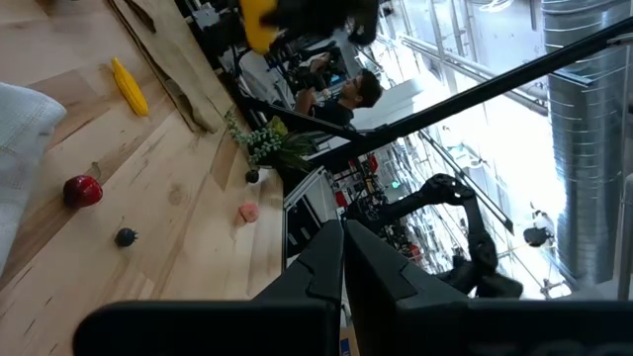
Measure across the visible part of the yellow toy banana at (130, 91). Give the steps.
Real span: about 6.5 cm
Edge pixels: (112, 59), (144, 114)
Apparent span = sqrt((144 - 112)^2 + (114 - 59)^2) = 64 px
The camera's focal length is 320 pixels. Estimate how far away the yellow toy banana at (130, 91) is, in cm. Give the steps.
Distance = focal length * real span / apparent span = 320 * 6.5 / 64 = 32.5 cm
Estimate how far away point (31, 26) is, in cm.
26.7
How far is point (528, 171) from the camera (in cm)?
342.9
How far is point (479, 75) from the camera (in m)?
3.681
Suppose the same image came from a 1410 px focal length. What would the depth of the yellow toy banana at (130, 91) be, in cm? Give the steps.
Distance = focal length * real span / apparent span = 1410 * 6.5 / 64 = 143.2 cm
